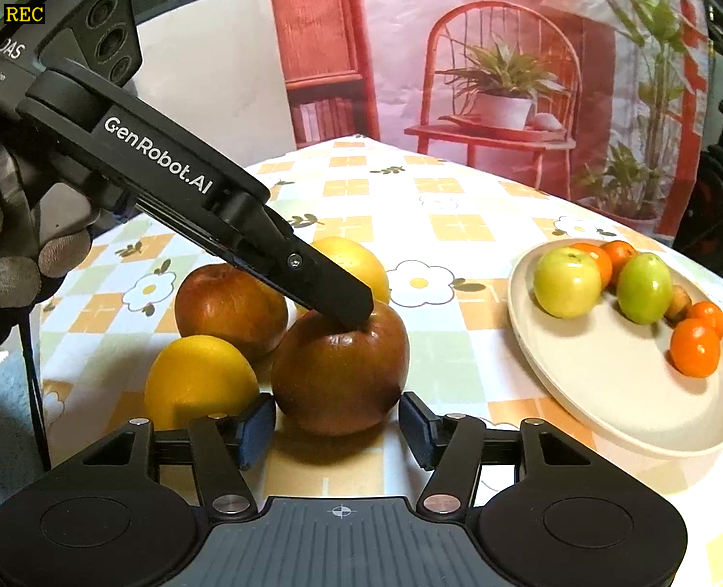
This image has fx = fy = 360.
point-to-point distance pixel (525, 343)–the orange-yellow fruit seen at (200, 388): 15.5 cm
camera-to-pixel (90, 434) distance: 16.0 cm
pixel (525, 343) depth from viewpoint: 16.9 cm
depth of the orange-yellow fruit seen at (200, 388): 13.2 cm
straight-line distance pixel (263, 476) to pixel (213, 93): 124.4 cm
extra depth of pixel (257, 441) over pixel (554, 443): 3.5 cm
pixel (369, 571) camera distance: 3.8 cm
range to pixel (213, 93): 100.8 cm
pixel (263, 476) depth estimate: 14.6 cm
